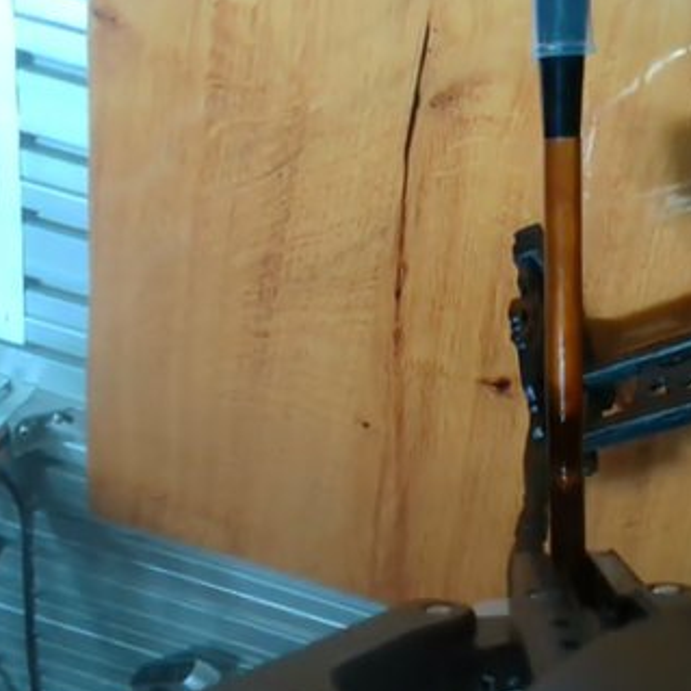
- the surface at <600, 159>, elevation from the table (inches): 0.0
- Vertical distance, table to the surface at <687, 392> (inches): 4.4
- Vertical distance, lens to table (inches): 17.9
